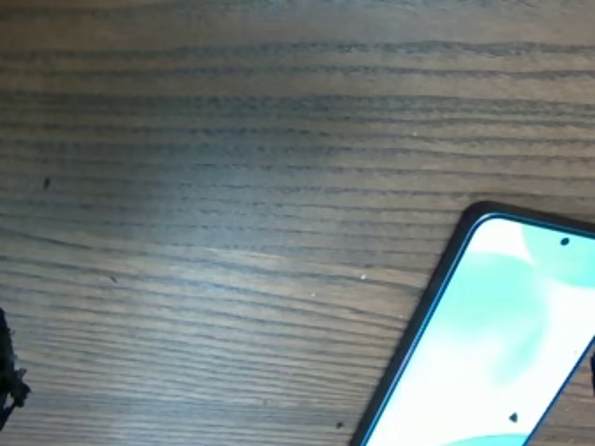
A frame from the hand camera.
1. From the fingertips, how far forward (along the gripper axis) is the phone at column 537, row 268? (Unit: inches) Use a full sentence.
The gripper's remaining advance to be level with the phone at column 537, row 268 is 3.8 inches.
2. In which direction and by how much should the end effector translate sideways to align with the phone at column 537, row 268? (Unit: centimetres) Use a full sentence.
I need to move sideways to line up with the phone at column 537, row 268, and the move is 9.2 centimetres to the right.
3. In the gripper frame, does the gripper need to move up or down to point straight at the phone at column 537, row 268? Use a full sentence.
In gripper coordinates, pointing straight at the phone at column 537, row 268 requires the gripper to move down.
